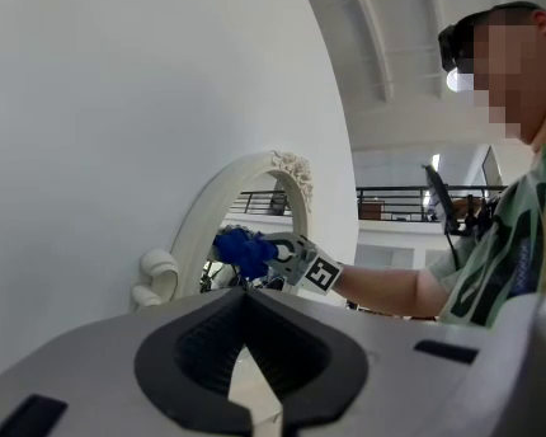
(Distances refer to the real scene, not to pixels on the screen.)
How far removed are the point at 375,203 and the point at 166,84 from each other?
4.879m

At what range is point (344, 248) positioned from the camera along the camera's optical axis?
148.2 centimetres

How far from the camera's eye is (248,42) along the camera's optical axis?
16.53 inches

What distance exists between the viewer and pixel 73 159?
16.5 centimetres

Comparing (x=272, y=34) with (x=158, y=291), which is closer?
(x=158, y=291)

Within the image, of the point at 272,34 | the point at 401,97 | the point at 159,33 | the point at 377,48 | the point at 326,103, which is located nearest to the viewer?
the point at 159,33

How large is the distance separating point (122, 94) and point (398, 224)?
172.54 inches

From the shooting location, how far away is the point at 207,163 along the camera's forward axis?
1.166ft

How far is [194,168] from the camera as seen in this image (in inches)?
13.03

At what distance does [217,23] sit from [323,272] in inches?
25.29

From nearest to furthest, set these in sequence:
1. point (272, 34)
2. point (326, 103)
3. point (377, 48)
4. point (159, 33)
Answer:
point (159, 33)
point (272, 34)
point (326, 103)
point (377, 48)

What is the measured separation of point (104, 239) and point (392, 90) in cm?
577.9

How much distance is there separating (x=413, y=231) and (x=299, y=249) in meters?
3.985

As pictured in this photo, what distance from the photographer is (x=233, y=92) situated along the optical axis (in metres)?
0.393

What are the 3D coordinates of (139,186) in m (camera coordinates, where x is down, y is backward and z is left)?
(-0.047, -0.249, 0.206)

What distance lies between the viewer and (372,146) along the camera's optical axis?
4.939 metres

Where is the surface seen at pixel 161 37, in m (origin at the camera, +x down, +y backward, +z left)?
(-0.338, -0.226, 0.198)

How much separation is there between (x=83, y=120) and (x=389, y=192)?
18.146ft

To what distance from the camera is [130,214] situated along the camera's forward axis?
0.796ft

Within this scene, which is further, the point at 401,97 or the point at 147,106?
the point at 401,97

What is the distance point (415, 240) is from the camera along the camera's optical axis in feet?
10.884

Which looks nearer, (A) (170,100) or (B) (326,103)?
(A) (170,100)

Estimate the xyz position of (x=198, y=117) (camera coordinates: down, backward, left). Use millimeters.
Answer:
(-198, -324, 143)
